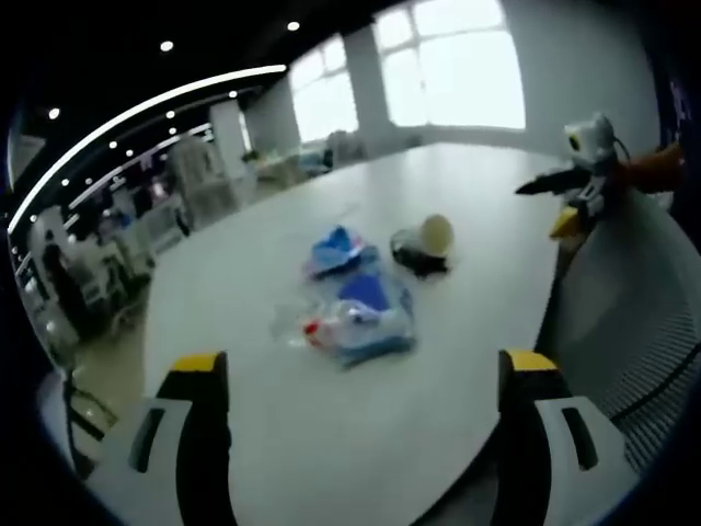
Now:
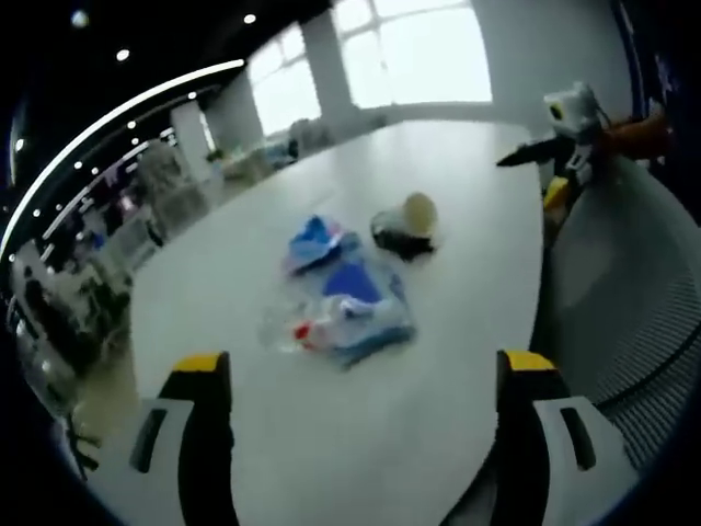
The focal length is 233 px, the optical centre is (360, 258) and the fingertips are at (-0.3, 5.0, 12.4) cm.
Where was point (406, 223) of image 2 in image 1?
[423, 242]
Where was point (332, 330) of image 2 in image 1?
[339, 331]
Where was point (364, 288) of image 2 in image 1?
[375, 298]
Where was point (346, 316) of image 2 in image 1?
[355, 321]
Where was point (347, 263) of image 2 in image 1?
[364, 274]
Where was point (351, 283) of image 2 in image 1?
[363, 291]
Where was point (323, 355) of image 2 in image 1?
[328, 354]
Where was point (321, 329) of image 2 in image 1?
[328, 328]
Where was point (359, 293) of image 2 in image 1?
[369, 300]
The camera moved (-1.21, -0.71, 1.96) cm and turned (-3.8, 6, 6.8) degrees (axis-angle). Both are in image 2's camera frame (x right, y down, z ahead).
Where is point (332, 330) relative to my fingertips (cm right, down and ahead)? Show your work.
Same point in image 1: (339, 331)
Lens distortion: too large to triangulate
Depth: about 26.3 cm
Right of the camera: about -3.2 cm
Down from the camera: about 8.5 cm
From the fingertips = (right, down, depth) - fingertips = (-3.2, 8.5, 26.3) - (-0.3, 5.0, 12.4) = (-2.9, 3.5, 13.9) cm
Between the fingers? no
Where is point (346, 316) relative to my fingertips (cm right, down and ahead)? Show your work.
Same point in image 1: (355, 321)
Lens distortion: small
With the camera's turn undone = (355, 321) rotated by (3.8, -6, -6.8) degrees = (337, 307)
Parallax in x = 337 - 346 = -9 px, too small to triangulate
Depth: about 29.7 cm
Right of the camera = (x - centre x) * depth / focal length = (346 - 360) * 29.7 / 233 = -1.8 cm
Down from the camera = (y - centre y) * depth / focal length = (316 - 258) * 29.7 / 233 = 7.4 cm
From the fingertips = (right, down, depth) - fingertips = (-1.8, 7.4, 29.7) - (-0.3, 5.0, 12.4) = (-1.5, 2.4, 17.3) cm
Between the fingers? no
